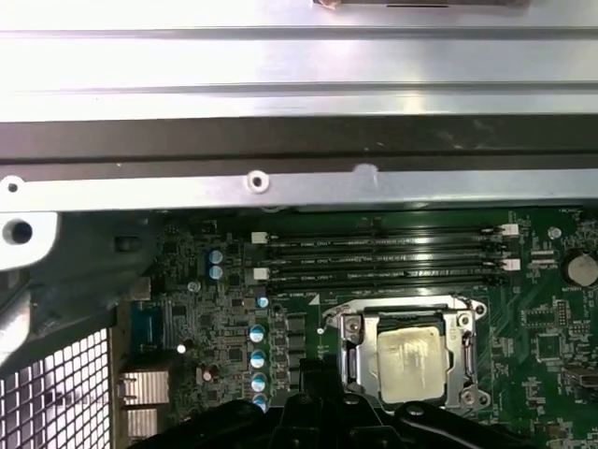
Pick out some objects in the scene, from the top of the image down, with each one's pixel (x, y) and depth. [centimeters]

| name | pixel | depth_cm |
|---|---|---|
| blue silver capacitor | [215, 256] | 21.5 |
| black memory slot | [314, 259] | 22.5 |
| blue silver capacitor | [215, 272] | 21.5 |
| black memory slot | [324, 279] | 22.5 |
| green motherboard | [242, 297] | 22.3 |
| blue silver capacitor | [262, 302] | 21.5 |
| blue silver capacitor | [257, 333] | 21.4 |
| metal CPU socket bracket | [395, 351] | 21.9 |
| blue silver capacitor | [257, 359] | 21.3 |
| silver computer processor | [409, 364] | 21.9 |
| blue silver capacitor | [259, 380] | 21.4 |
| blue silver capacitor | [261, 399] | 21.8 |

